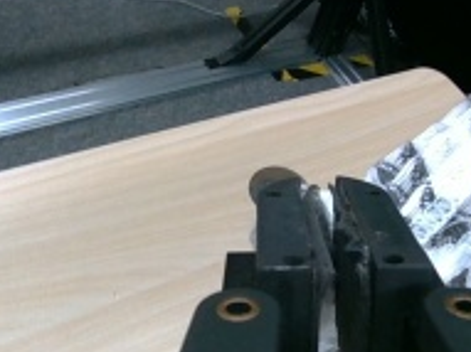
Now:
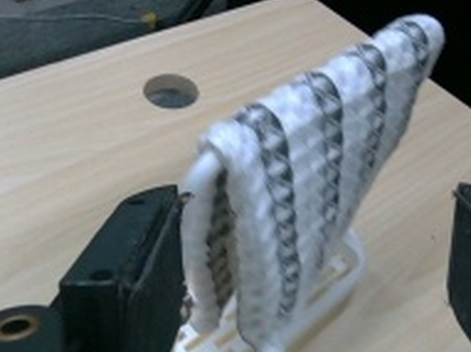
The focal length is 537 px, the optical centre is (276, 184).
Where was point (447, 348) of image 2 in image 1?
out of view
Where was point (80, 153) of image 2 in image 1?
[168, 270]
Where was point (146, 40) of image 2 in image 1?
[256, 115]
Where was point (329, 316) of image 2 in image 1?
out of view
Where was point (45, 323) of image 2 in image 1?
on the gripper
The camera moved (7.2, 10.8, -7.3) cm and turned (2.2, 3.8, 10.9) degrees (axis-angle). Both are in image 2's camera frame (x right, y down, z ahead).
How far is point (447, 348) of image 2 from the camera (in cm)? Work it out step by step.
Same point in image 1: out of view, so can't triangulate
Depth by eye ≈ 36.2 cm
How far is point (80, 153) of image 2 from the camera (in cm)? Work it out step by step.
Same point in image 1: (168, 270)
Lens distortion: small
Without the rotation = (168, 270) rotated by (-2.2, -3.8, -10.9) degrees = (150, 315)
Shift in y = 315 - 153 = 162 px
Pixels from centre = 315 - 184 = 131 px
Depth = (focal length * move down - pixels from centre * move ahead) / shift = (537 * 10.8 - 131 * (-7.3)) / 162 = (5799.6 - (-956.3)) / 162 = 6755.9 / 162 = 41.7 cm
